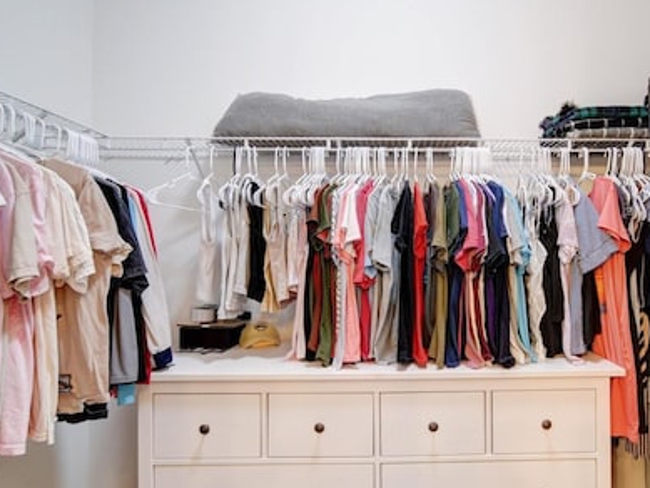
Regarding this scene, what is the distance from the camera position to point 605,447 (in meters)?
1.26

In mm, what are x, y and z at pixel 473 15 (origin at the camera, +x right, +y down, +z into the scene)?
(731, -1093, 1908)

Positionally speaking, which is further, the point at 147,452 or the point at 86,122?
the point at 86,122

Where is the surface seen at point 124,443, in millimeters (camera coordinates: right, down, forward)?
(-879, 925, 2132)

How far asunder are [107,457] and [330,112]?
1838 millimetres

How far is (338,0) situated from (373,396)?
1.79 metres

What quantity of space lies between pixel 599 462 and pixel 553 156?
129cm

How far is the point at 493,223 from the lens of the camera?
1415 millimetres

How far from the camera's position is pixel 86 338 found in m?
1.34

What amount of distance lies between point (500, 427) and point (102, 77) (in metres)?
2.30

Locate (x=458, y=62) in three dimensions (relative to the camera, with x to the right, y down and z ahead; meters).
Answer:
(0.66, -0.87, 1.92)

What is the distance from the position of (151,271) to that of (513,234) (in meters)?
1.29

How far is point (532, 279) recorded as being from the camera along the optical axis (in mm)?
1436

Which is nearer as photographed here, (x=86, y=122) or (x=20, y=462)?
(x=20, y=462)

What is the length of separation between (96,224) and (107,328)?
31 centimetres

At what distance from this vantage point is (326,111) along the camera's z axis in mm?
1750

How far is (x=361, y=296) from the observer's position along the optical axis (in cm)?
157

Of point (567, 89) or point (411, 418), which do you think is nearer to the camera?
point (411, 418)

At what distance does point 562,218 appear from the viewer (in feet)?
4.71

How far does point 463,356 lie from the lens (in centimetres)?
146

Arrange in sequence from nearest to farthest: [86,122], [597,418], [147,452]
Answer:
[597,418] < [147,452] < [86,122]

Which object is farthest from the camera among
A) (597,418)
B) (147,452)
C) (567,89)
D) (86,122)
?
(86,122)

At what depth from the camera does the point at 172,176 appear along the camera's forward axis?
2182 millimetres
